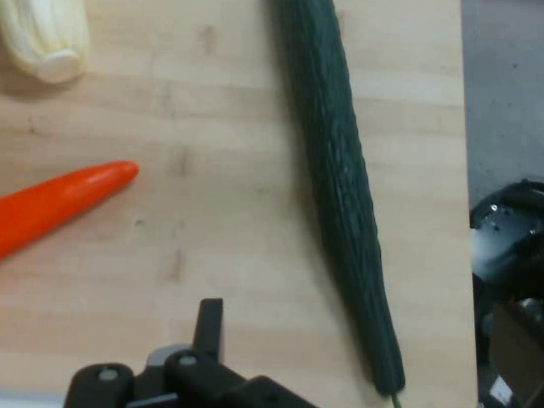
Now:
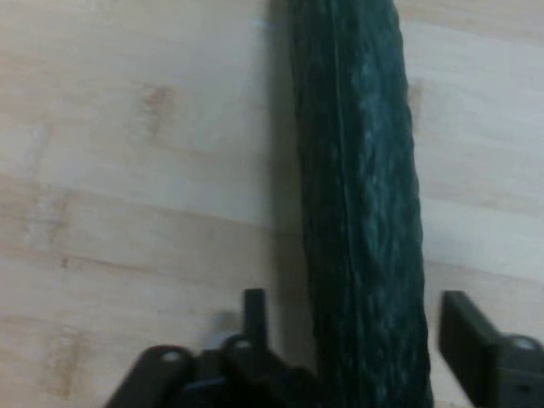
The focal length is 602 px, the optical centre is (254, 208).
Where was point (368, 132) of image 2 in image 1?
[317, 27]
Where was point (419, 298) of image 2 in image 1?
[350, 101]
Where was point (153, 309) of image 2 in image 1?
[219, 134]
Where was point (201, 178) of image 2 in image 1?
[235, 69]
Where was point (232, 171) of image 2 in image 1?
[250, 64]
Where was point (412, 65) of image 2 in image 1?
[338, 4]
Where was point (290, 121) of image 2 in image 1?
[278, 37]
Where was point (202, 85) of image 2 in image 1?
[229, 23]
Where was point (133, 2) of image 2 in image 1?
out of view
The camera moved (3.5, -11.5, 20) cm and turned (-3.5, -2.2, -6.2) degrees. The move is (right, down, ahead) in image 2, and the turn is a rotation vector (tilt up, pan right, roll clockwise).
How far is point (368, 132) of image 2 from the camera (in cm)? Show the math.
In image 1: (317, 27)
Lens distortion: small
With the camera's turn undone = (317, 27) rotated by (3.5, 2.2, 6.2) degrees = (364, -6)
Shift in y = -6 - 132 = -138 px
Pixels from centre = -6 - 208 = -214 px
Depth = (focal length * move down - pixels from centre * move ahead) / shift = (602 * (-11.5) - (-214) * 20) / (-138) = (-6923 - (-4280)) / (-138) = -2643 / (-138) = 19.2 cm
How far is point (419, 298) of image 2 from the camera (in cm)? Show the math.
In image 1: (350, 101)
Lens distortion: small
With the camera's turn undone = (350, 101) rotated by (3.5, 2.2, 6.2) degrees = (388, 74)
Shift in y = 74 - 298 = -224 px
Pixels from centre = 74 - 208 = -134 px
Depth = (focal length * move down - pixels from centre * move ahead) / shift = (602 * (-11.5) - (-134) * 20) / (-224) = (-6923 - (-2680)) / (-224) = -4243 / (-224) = 18.9 cm
